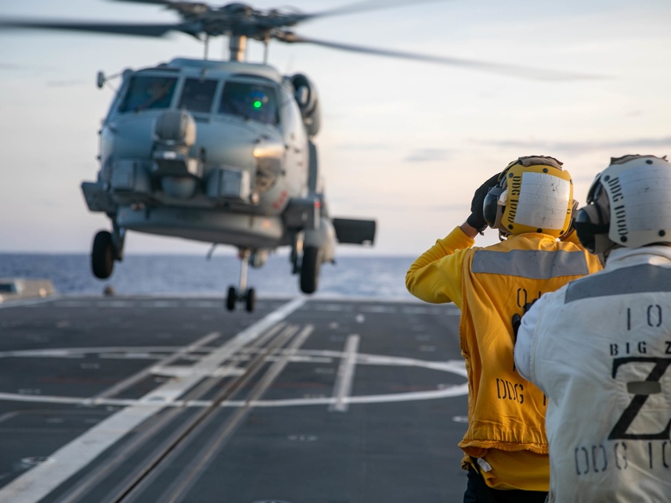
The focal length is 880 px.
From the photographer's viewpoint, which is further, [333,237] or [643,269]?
[333,237]

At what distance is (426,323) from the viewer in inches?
982

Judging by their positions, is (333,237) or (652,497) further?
(333,237)

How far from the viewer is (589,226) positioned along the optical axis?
284 centimetres

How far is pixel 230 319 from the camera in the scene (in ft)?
81.3

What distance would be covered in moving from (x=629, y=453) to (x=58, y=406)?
940 cm

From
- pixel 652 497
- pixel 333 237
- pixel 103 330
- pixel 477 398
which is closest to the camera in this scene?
pixel 652 497

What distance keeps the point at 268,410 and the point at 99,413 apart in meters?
1.99

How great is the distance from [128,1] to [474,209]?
11.1 m

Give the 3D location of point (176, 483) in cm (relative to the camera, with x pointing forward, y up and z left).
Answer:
(732, -191, 131)

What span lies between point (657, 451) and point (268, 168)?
12245mm

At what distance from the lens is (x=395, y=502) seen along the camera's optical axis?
6.96 m

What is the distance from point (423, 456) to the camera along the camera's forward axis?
338 inches

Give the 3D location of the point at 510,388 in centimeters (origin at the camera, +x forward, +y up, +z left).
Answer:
(352, -55, -70)

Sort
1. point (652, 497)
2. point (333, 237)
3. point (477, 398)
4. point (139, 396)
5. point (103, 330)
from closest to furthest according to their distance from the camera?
1. point (652, 497)
2. point (477, 398)
3. point (139, 396)
4. point (333, 237)
5. point (103, 330)

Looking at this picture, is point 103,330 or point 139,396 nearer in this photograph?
point 139,396

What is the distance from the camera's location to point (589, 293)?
8.67 ft

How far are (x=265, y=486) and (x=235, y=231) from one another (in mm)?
7844

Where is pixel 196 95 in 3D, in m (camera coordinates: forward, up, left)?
(14.38, 2.55, 2.25)

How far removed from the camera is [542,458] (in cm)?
356

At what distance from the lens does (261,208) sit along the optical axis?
48.9 feet

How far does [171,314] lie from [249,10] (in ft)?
42.0

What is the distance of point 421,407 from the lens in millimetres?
11401
